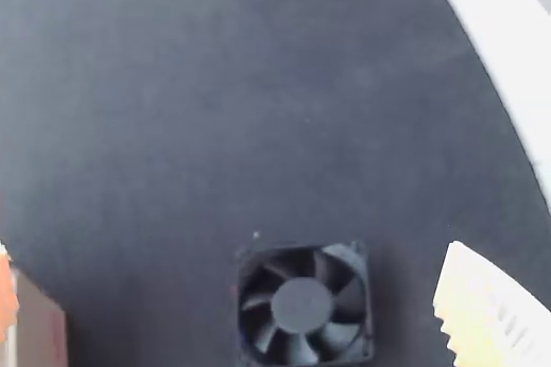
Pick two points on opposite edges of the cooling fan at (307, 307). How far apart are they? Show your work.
Physical size ≈ 9.2 cm
Edges: (237, 311), (370, 304)
Apparent size = √((370 − 237)² + (311 − 304)²) = 133 px
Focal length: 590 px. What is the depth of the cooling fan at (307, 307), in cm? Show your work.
Distance from the camera = focal length × physical size ÷ apparent size = 590 × 9.2 ÷ 133 = 40.8 cm
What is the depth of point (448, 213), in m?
0.438
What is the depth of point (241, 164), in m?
0.505
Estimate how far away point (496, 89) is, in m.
0.503
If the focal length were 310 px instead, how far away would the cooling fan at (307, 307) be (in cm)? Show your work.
Distance from the camera = focal length × physical size ÷ apparent size = 310 × 9.2 ÷ 133 = 21.4 cm
